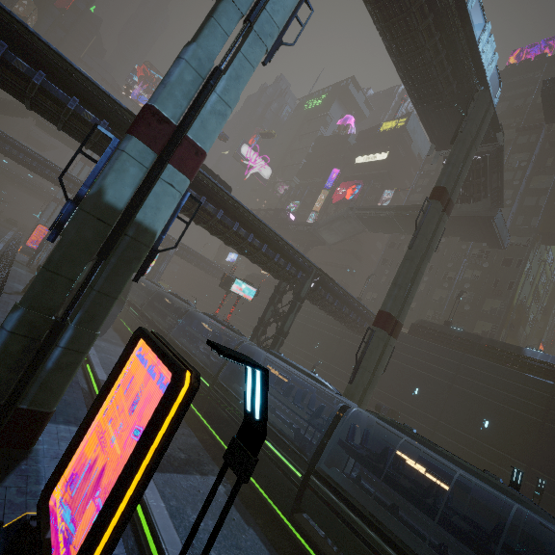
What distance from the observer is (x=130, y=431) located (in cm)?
1297

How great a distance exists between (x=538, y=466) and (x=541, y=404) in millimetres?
4090

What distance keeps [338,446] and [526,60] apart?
228ft

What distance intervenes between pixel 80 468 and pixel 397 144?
226 ft

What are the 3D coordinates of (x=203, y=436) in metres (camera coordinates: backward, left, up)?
(-17.84, 4.29, -9.28)

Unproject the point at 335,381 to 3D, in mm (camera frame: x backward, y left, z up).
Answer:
(-33208, -6276, -11168)

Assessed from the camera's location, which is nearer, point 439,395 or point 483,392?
point 483,392

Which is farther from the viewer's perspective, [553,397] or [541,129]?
[541,129]

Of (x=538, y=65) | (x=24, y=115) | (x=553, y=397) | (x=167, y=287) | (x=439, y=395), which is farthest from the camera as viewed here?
(x=167, y=287)

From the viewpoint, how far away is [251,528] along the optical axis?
39.3ft

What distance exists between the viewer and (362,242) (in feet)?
194

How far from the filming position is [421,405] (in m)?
27.0

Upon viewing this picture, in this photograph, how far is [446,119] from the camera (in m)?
27.1

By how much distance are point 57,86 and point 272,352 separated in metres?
16.5

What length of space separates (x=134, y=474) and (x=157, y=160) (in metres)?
8.11

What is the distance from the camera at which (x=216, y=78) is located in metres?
9.80

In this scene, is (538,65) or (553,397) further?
(538,65)

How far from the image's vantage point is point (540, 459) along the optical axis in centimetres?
2082

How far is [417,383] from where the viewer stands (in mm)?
27950

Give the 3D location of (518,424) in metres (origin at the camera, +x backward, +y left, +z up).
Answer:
(-22.30, -17.38, -10.59)

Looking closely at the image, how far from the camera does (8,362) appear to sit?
7842mm

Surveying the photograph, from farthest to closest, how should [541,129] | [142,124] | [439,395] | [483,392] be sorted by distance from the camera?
1. [541,129]
2. [439,395]
3. [483,392]
4. [142,124]

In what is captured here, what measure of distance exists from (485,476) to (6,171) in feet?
320
